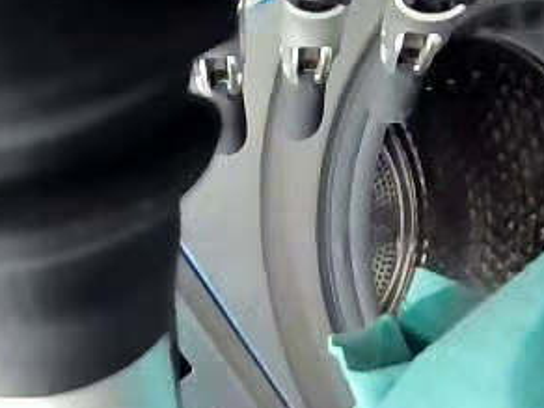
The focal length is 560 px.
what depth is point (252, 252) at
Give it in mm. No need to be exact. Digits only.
320

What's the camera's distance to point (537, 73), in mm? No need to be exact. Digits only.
472

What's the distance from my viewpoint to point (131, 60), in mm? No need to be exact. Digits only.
52

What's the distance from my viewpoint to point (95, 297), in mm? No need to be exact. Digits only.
57

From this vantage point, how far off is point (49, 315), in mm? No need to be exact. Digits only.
55

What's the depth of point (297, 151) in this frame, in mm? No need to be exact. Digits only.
347

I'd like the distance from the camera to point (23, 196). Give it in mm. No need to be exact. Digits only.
51

